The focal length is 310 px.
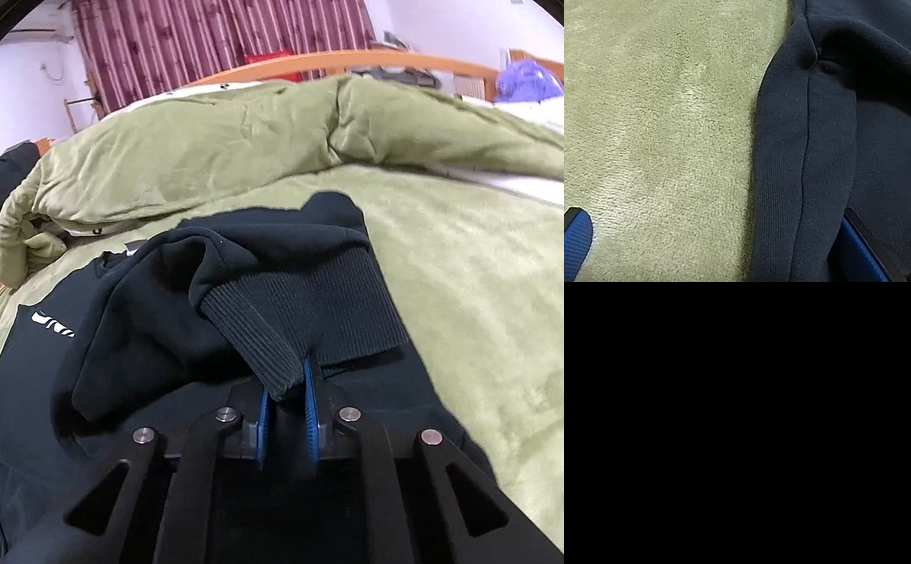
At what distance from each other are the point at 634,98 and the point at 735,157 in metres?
0.05

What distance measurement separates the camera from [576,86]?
0.443 ft

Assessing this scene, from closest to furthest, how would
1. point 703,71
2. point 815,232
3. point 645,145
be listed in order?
point 815,232 < point 645,145 < point 703,71

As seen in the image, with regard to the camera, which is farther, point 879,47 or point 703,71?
point 703,71

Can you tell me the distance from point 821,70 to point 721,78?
48 mm

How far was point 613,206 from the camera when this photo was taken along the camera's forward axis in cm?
10.3

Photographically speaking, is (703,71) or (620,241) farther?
(703,71)

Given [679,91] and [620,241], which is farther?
[679,91]

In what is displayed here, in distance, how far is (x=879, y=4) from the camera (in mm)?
181

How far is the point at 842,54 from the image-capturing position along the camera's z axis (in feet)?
0.45

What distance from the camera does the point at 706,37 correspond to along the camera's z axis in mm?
166

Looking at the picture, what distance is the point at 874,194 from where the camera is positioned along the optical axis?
11.3 centimetres

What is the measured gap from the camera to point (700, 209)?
0.352ft

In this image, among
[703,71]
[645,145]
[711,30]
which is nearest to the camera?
[645,145]

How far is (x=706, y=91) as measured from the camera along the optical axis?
0.464 ft

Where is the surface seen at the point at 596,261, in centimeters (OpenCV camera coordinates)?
(-4.6, 4.1, 9.0)

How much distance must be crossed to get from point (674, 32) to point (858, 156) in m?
0.12

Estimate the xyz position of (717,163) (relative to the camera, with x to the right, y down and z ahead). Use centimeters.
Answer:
(-0.8, 0.9, 12.0)

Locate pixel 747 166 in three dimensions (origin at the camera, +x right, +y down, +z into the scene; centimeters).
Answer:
(0.4, 1.0, 12.0)

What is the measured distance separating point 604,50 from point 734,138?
89 millimetres

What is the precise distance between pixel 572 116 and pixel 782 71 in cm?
9.6

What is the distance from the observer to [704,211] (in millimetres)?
107

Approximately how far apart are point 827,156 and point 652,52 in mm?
102
